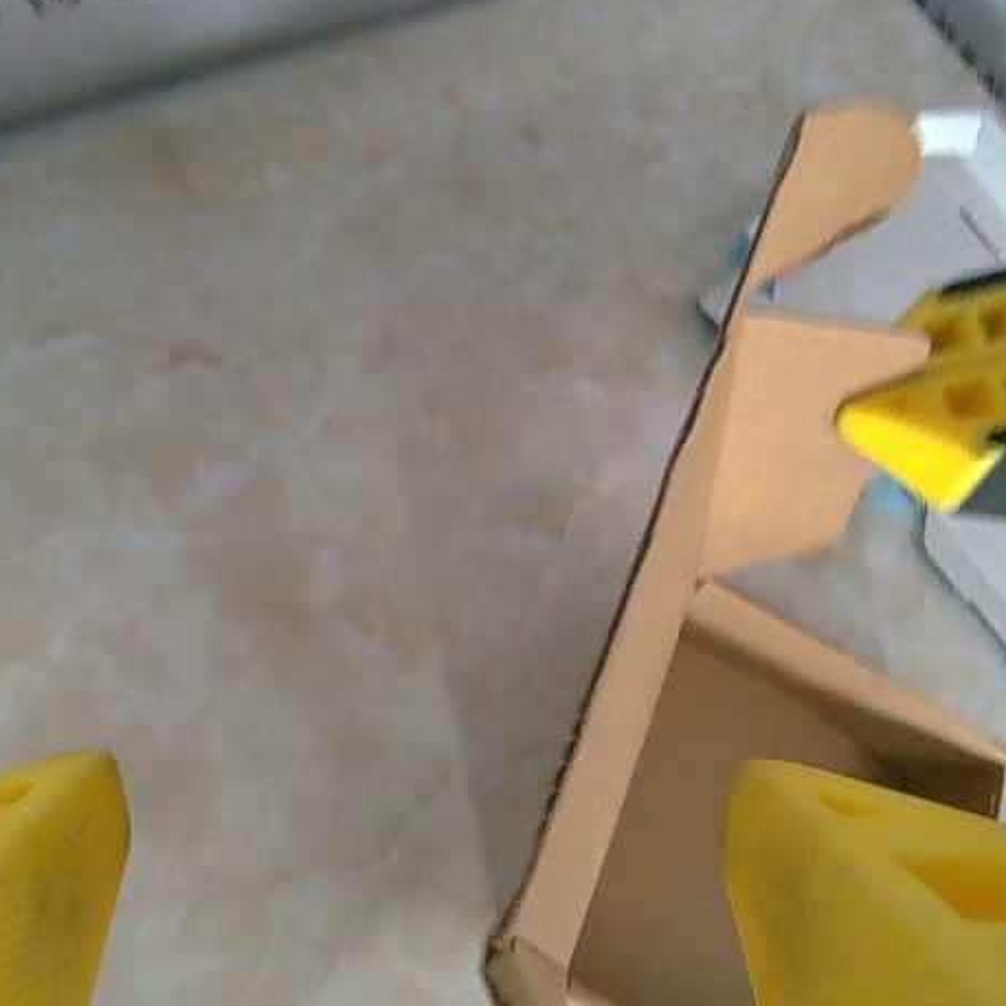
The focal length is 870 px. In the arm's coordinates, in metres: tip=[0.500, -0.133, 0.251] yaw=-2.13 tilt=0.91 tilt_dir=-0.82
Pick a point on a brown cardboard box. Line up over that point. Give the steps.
Brown cardboard box: pixel (620, 917)
Spot straight below the gripper: (216, 842)
Gap right in the picture ≈ 0.149 m
Gap up in the picture ≈ -0.026 m
Picture right, in the arm's axes = (cos(yaw), sin(yaw)) = (cos(-2.13), sin(-2.13)) = (-0.531, -0.848)
Picture up, in the arm's axes = (-sin(yaw), cos(yaw)) = (0.848, -0.531)
Move = gap right · picture right + gap up · picture up = 0.149 · (-0.531, -0.848) + (-0.026) · (0.848, -0.531) = (-0.101, -0.113) m
Target = tip + move = (0.500, -0.133) + (-0.101, -0.113) = (0.399, -0.246) m
Length of the move = √((-0.101)² + (-0.113)²) = 0.152 m
Lined up before the move (within 0.02 m)? 0.152 ≥ 0.02, so no
